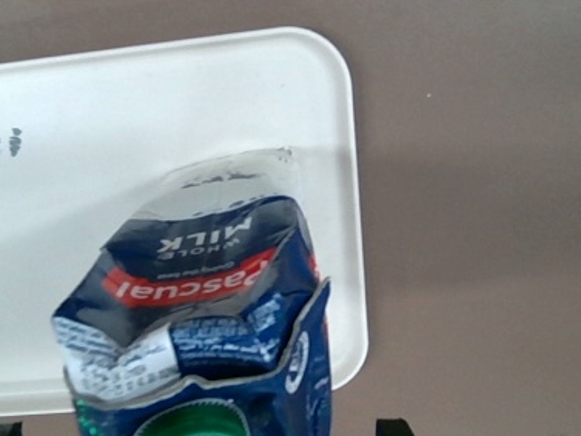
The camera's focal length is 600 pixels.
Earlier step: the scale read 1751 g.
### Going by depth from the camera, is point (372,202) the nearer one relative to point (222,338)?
No

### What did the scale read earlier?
The scale read 1751 g.

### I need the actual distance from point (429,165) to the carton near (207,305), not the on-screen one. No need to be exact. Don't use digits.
Eight inches

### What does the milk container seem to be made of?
It seems to be made of coated cardboard.

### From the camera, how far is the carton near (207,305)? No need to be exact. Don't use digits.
Six inches

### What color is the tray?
White

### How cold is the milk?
Can't tell from the photo

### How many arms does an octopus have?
An octopus has eight arms.

